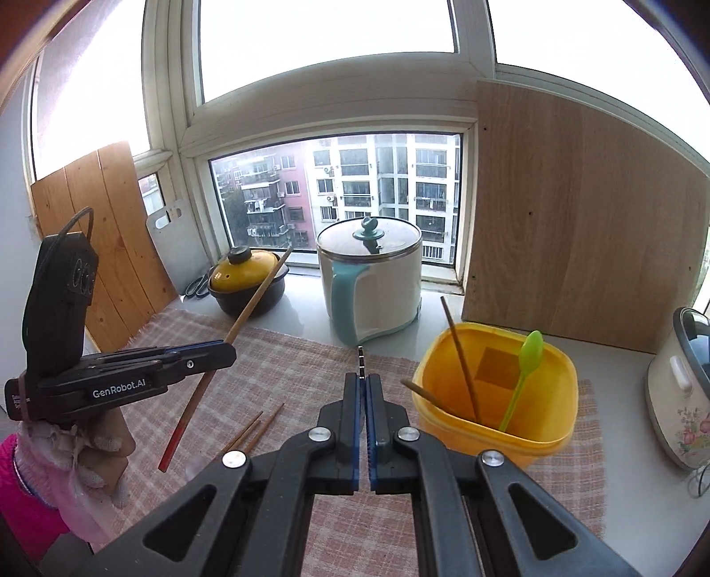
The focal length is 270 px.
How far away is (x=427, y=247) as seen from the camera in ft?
1.900

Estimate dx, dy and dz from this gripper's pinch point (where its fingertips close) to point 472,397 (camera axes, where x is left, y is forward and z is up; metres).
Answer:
(-0.114, 0.116, -0.053)

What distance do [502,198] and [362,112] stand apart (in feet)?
0.898

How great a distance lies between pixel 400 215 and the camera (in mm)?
559

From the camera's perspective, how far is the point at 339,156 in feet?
1.699

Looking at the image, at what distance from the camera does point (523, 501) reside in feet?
0.158

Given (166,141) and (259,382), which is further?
(166,141)

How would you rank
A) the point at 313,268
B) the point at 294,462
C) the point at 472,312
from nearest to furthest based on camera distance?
the point at 294,462 → the point at 472,312 → the point at 313,268

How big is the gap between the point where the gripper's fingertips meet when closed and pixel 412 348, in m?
0.316

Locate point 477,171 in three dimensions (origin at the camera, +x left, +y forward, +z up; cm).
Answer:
(-18.6, 35.2, 21.2)

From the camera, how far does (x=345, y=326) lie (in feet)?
1.251

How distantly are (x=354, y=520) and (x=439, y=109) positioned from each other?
0.573 metres

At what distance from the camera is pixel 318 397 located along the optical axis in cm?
36.6

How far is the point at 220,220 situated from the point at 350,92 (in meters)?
0.524

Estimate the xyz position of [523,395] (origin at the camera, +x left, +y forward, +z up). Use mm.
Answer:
(-186, 253, -97)

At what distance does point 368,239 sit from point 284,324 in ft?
0.739

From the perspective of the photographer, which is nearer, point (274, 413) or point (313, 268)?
point (274, 413)

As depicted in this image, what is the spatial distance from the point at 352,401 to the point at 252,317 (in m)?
0.479

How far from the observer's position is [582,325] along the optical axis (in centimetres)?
37.7

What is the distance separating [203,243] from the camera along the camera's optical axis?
0.688m

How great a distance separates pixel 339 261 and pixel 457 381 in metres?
0.222

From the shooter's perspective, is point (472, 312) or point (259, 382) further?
point (472, 312)

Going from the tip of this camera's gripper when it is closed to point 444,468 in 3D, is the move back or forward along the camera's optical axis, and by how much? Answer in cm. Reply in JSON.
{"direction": "back", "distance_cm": 6.7}

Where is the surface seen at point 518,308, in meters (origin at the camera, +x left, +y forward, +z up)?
(-0.282, 0.420, 0.001)

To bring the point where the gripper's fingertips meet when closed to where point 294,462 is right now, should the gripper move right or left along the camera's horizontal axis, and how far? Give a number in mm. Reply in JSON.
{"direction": "left", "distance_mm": 18}

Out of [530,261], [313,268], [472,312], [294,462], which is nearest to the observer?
[294,462]

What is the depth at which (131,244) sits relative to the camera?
0.464 m
